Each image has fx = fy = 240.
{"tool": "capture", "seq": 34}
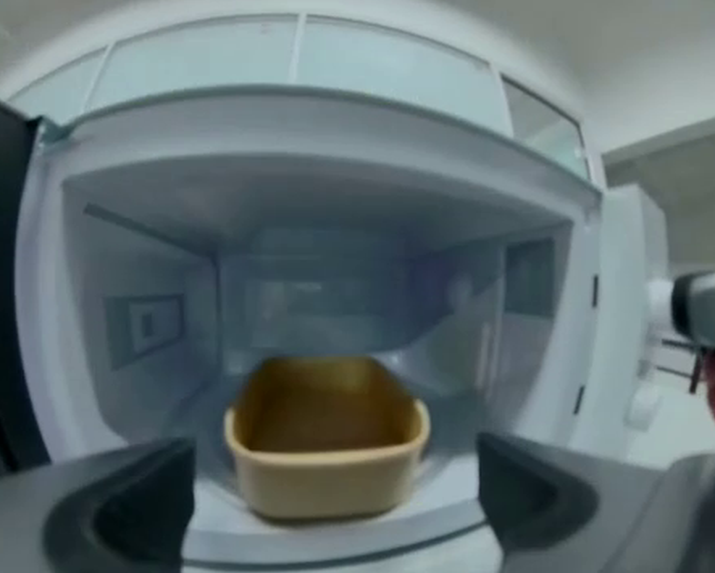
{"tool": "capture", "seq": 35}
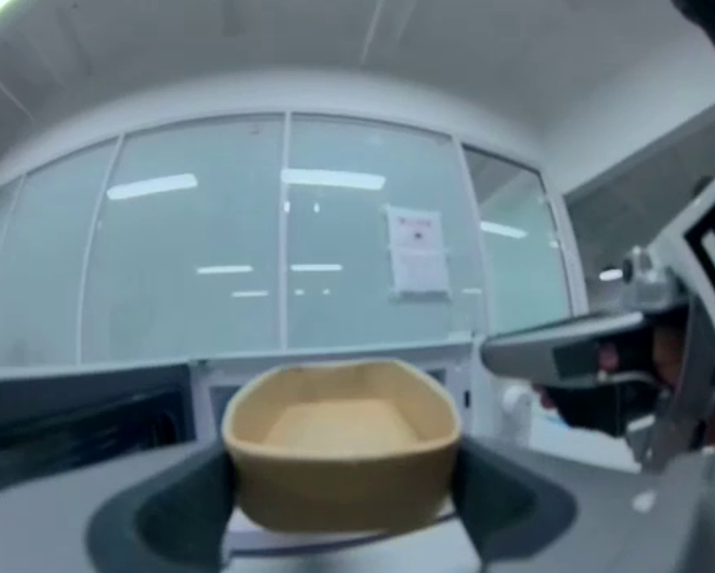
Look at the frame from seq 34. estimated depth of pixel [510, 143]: 11 cm
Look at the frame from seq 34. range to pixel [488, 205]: 14 cm
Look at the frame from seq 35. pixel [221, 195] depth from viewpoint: 108 cm
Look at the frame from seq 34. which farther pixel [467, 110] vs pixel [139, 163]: Pixel [467, 110]
